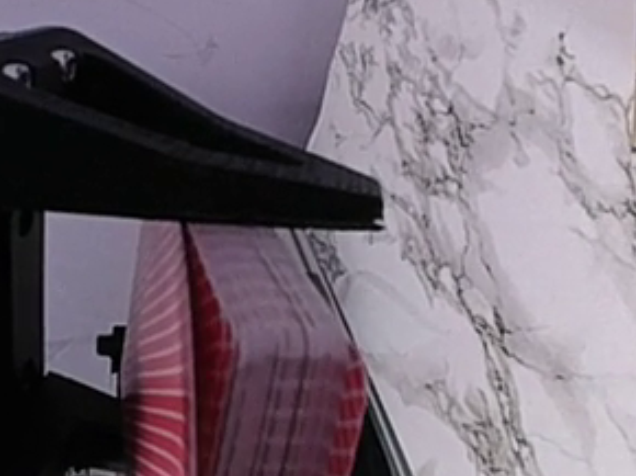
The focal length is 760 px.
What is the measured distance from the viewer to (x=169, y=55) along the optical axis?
563 mm

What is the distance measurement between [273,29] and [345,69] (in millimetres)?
88

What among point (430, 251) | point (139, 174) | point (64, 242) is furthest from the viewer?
point (64, 242)

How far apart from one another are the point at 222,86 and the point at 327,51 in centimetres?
8.9

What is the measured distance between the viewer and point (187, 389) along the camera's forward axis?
98 mm

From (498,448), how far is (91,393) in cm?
19.6

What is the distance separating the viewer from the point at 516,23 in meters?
0.325

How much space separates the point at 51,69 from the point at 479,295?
0.836 ft

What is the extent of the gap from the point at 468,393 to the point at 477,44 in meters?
0.164

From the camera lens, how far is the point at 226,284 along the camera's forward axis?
0.093 m

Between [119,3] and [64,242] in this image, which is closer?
[119,3]

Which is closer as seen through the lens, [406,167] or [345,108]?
[406,167]

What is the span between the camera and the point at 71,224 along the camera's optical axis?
63.7 cm

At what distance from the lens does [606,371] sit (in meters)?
0.256

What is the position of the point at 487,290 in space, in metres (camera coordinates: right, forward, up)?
(0.077, 0.337, -0.023)

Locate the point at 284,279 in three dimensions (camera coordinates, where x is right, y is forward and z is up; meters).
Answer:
(-0.004, 0.098, -0.005)

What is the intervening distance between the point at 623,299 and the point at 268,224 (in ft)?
0.593

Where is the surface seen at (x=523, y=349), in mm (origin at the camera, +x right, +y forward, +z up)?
(86, 307, -45)

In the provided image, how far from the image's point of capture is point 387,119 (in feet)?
1.481

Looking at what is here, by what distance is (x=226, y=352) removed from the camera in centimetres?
8.3

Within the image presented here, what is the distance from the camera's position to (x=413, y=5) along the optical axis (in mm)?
422

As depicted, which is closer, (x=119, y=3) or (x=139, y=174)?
(x=139, y=174)

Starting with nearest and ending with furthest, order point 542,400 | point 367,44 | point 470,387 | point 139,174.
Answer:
point 139,174 < point 542,400 < point 470,387 < point 367,44
